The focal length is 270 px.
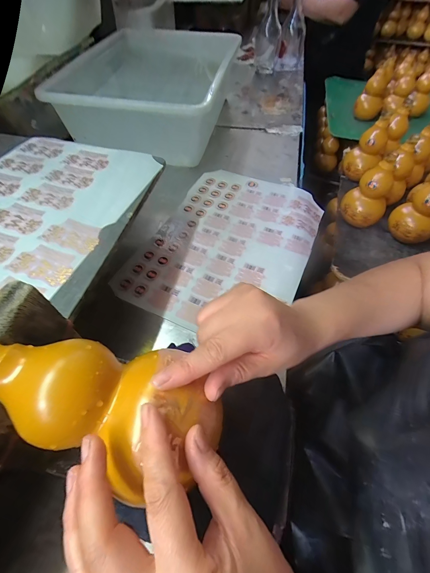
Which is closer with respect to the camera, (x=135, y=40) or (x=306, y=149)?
(x=135, y=40)

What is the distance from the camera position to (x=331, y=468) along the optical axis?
0.302 metres

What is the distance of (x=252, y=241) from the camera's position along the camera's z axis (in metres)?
0.507

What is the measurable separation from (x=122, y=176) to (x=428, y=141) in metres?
0.730

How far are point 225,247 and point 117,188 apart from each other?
0.202 m

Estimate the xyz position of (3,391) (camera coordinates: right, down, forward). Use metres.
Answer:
(-0.130, 0.065, 0.169)

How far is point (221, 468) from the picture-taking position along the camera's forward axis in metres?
0.157

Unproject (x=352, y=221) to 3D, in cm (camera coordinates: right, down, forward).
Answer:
(33.8, -15.9, 67.5)

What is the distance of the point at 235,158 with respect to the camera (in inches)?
26.38

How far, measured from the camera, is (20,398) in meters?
0.169

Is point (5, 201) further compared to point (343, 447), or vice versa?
point (5, 201)

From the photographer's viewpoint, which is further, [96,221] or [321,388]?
[321,388]

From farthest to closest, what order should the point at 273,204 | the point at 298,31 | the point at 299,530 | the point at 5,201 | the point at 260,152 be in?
the point at 298,31
the point at 260,152
the point at 273,204
the point at 5,201
the point at 299,530

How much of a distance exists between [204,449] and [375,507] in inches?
5.51

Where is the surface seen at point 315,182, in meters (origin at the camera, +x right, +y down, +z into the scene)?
(0.405, -0.421, 1.109)

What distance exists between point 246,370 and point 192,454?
0.217 ft

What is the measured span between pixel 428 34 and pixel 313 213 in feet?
5.125

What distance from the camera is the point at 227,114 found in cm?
79.1

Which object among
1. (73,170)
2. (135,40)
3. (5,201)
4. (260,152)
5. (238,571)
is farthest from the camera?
(135,40)

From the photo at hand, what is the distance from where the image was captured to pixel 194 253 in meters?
0.493

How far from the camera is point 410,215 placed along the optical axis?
0.626m

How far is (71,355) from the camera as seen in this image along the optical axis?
19.0cm

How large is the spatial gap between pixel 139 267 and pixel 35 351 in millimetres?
294
